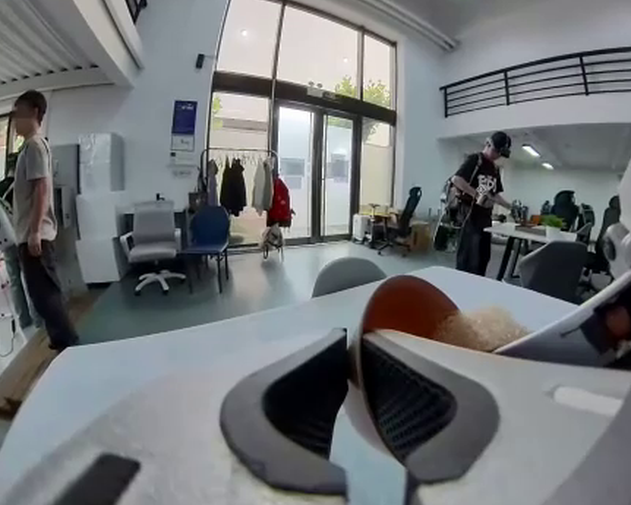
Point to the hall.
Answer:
[28,210]

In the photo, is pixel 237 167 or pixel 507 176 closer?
pixel 237 167

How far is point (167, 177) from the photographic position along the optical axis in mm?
2559

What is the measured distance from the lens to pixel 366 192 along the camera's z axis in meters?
4.138

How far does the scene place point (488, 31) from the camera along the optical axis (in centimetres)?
236.4

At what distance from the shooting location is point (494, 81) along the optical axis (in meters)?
2.753

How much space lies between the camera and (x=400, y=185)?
411.1 centimetres

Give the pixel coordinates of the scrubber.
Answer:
(475, 328)

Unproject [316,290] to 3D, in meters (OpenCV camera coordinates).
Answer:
(0.003, 0.107, 0.627)

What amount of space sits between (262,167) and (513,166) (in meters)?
6.565

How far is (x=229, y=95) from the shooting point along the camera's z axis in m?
2.801

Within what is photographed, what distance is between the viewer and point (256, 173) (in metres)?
2.867

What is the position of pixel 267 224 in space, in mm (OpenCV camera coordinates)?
(-709, -397, 3218)

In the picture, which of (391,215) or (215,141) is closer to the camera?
(215,141)

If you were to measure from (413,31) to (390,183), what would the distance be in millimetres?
3643

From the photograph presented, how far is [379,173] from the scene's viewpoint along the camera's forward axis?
416.8 cm

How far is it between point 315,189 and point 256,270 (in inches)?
68.94

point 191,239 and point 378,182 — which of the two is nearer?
point 191,239

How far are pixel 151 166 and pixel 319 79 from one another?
3.041 metres
